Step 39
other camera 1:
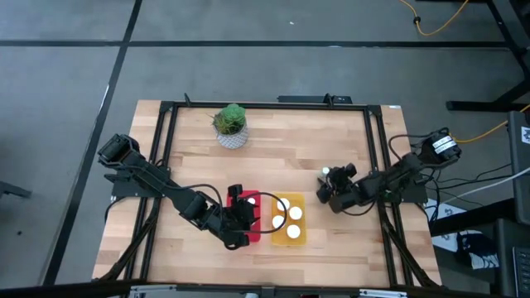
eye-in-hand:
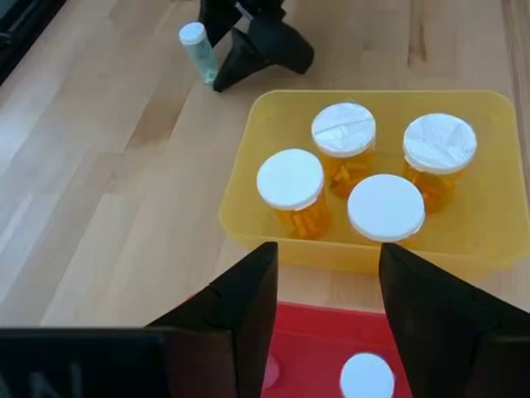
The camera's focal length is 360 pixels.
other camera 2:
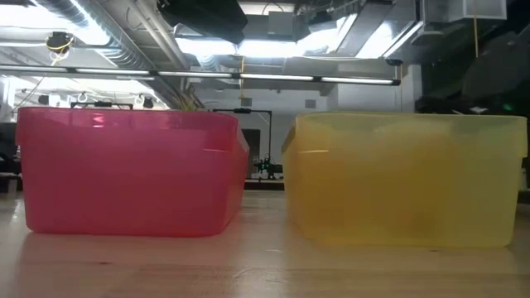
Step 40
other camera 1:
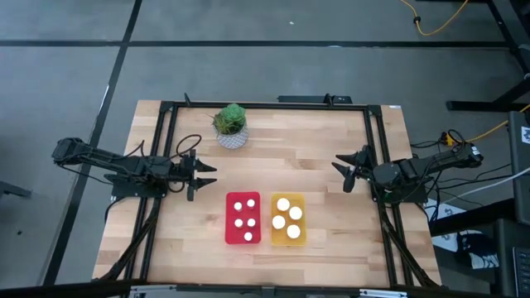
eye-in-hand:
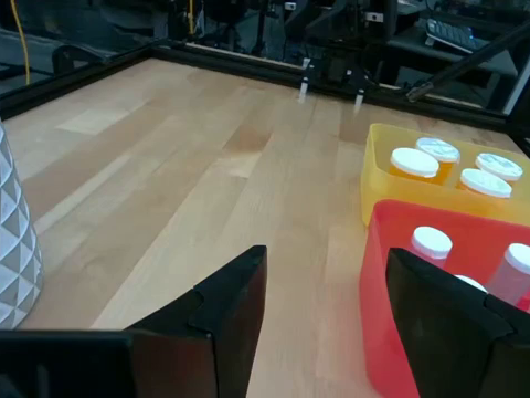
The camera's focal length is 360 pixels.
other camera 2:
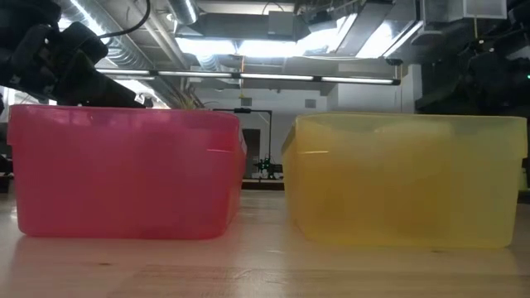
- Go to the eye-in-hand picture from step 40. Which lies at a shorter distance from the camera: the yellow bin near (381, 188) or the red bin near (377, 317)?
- The red bin.
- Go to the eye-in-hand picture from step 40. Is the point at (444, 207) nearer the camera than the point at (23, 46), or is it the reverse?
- The point at (444, 207).
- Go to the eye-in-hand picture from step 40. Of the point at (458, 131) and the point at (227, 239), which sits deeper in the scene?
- The point at (458, 131).
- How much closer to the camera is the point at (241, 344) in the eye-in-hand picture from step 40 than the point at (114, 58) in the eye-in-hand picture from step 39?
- 41.0 centimeters.
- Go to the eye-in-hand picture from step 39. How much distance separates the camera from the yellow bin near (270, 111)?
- 28.6 centimeters.
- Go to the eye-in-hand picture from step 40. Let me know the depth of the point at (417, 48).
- 97.1 centimeters.
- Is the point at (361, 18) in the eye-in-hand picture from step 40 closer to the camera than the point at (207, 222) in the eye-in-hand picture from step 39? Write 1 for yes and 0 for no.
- 0
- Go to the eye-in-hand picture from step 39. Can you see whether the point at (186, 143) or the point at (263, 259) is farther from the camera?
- The point at (186, 143).
